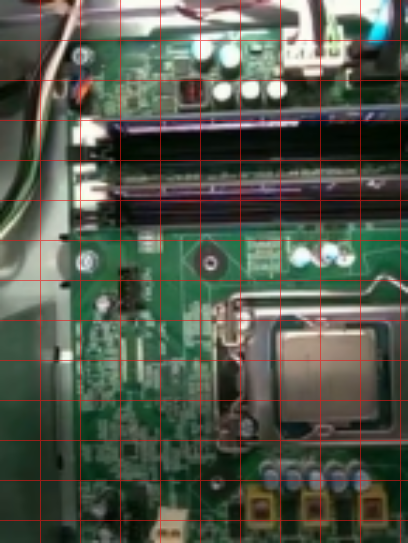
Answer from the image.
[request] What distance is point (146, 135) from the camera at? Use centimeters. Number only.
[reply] 19.7
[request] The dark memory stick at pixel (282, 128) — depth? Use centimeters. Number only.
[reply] 19.3
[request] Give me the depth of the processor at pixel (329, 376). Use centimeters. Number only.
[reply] 20.3
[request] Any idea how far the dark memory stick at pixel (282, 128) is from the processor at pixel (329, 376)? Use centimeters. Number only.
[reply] 8.3
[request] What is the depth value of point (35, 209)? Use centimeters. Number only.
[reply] 22.4
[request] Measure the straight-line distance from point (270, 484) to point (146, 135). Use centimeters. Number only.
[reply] 12.1
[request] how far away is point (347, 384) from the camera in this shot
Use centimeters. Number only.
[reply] 20.3
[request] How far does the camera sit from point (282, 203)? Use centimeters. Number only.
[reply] 20.3
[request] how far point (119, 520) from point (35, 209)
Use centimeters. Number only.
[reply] 11.3
